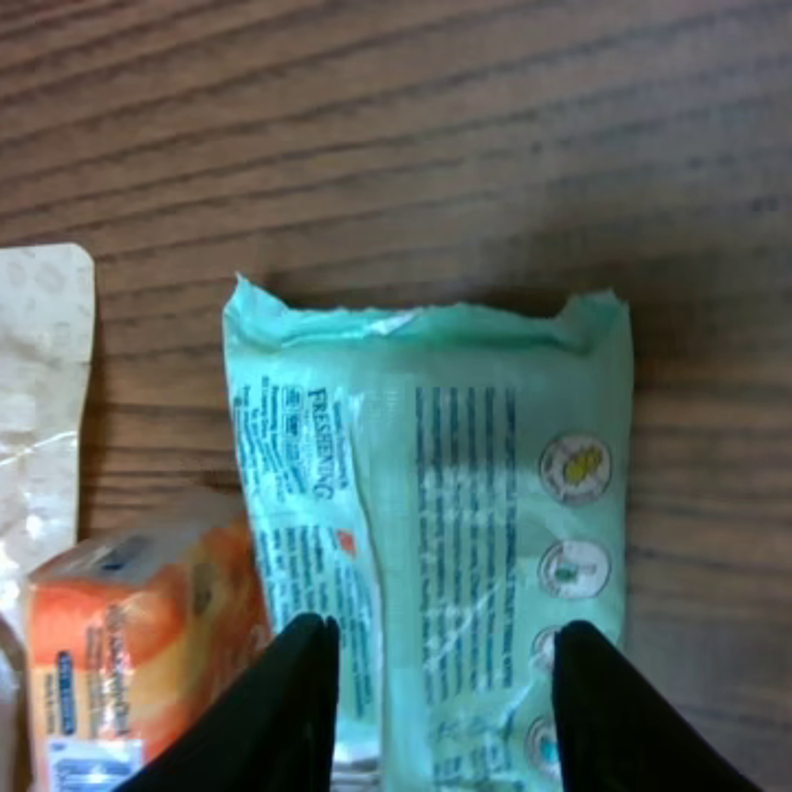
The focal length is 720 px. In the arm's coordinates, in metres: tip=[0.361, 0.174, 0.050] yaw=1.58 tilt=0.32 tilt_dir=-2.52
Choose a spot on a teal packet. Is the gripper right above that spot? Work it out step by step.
Teal packet: at (430, 419)
Where the gripper would land: (484, 561)
Error right in the image ≈ -0.010 m
Error up in the image ≈ 0.025 m
Image right, in the arm's axes = (cos(yaw), sin(yaw)) = (cos(1.58), sin(1.58)) = (-0.009, 1.000)
Image up, in the arm's axes = (-sin(yaw), cos(yaw)) = (-1.000, -0.009)
Move = error right · image right + error up · image up = -0.010 · (-0.009, 1.000) + 0.025 · (-1.000, -0.009) = (-0.025, -0.010) m
Goal = tip + move = (0.361, 0.174) + (-0.025, -0.010) = (0.336, 0.164) m
Length of the move = √((-0.025)² + (-0.010)²) = 0.027 m
Lined up (within 0.02 m)? 0.027 ≥ 0.02, so no
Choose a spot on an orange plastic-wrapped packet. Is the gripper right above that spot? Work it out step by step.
Orange plastic-wrapped packet: at (146, 608)
Where the gripper would land: (484, 561)
Error right in the image ≈ -0.051 m
Error up in the image ≈ -0.004 m
Image right, in the arm's axes = (cos(yaw), sin(yaw)) = (cos(1.58), sin(1.58)) = (-0.009, 1.000)
Image up, in the arm's axes = (-sin(yaw), cos(yaw)) = (-1.000, -0.009)
Move = error right · image right + error up · image up = -0.051 · (-0.009, 1.000) + (-0.004) · (-1.000, -0.009) = (0.004, -0.051) m
Goal = tip + move = (0.361, 0.174) + (0.004, -0.051) = (0.365, 0.123) m
Length of the move = √(0.004² + (-0.051)²) = 0.051 m
Lined up (within 0.02 m)? 0.051 ≥ 0.02, so no
